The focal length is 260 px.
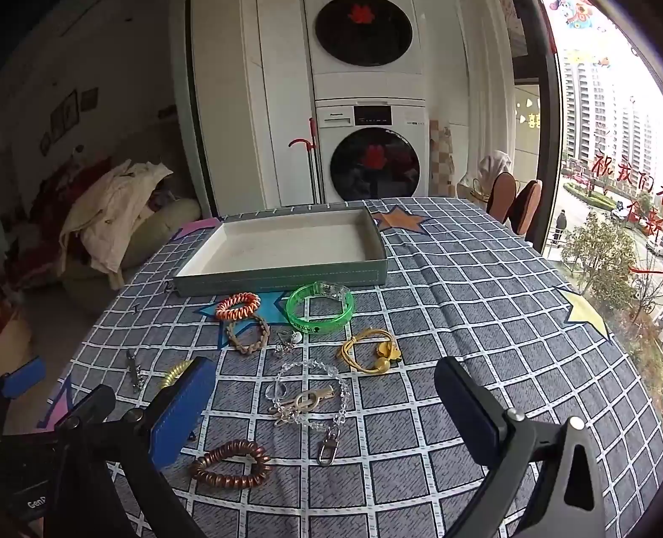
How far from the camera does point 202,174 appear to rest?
43.58 inches

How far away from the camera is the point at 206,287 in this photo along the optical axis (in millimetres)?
321

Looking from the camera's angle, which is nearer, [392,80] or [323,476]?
[323,476]

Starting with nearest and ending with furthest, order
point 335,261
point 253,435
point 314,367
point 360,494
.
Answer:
point 360,494, point 253,435, point 314,367, point 335,261

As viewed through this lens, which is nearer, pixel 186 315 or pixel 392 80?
pixel 186 315

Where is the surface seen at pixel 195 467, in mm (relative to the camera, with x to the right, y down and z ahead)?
(-98, 142, 128)

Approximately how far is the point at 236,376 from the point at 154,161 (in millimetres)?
1551

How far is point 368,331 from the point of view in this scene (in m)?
0.250

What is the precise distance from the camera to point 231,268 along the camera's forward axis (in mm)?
383

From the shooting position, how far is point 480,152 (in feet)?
3.561

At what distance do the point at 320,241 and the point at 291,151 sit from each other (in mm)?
1098

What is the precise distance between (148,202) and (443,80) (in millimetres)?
1763

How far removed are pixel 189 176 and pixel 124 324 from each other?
1.175m

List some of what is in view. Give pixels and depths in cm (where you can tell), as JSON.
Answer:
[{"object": "yellow cord", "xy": [371, 350]}, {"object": "brown braided band", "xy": [247, 334]}, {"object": "green bracelet", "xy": [320, 307]}, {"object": "empty grey tray", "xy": [284, 279], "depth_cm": 31.5}, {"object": "copper coil", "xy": [231, 464], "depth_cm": 14.2}, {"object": "orange coil band", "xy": [238, 305]}]

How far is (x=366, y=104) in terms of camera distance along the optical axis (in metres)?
1.150

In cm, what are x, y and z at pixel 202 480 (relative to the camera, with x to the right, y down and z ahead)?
(-9.1, 14.8, 12.0)

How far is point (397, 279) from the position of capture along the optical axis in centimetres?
33.0

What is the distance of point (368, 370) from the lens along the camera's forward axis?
8.27 inches
